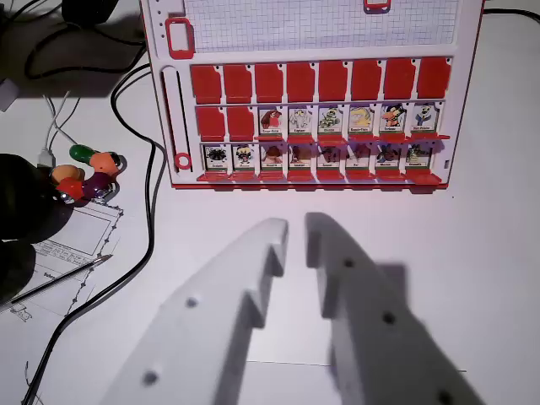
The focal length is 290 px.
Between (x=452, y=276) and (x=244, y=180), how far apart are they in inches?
9.02

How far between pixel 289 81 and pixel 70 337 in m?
0.33

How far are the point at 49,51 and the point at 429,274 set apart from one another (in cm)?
59.9

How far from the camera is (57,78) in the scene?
1.386 feet

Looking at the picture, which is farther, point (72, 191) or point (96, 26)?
point (96, 26)

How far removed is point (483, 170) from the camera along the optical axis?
328mm

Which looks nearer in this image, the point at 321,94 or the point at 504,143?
the point at 321,94

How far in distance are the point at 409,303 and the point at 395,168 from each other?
0.14 m

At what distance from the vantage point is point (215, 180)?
32.0 centimetres

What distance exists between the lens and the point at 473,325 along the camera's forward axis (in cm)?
26.9

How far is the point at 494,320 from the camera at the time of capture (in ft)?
0.88

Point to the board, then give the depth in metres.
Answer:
[312, 110], 0.298 metres

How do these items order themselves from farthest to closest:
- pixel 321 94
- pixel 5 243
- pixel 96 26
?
pixel 96 26
pixel 5 243
pixel 321 94

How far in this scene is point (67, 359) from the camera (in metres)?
0.28

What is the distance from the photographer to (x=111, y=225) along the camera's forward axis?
0.33 metres

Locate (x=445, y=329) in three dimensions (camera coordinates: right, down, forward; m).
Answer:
(0.160, 0.127, 0.269)

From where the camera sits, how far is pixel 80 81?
1.369 feet

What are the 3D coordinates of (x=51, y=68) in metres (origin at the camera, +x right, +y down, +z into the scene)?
(-0.323, -0.182, 0.430)
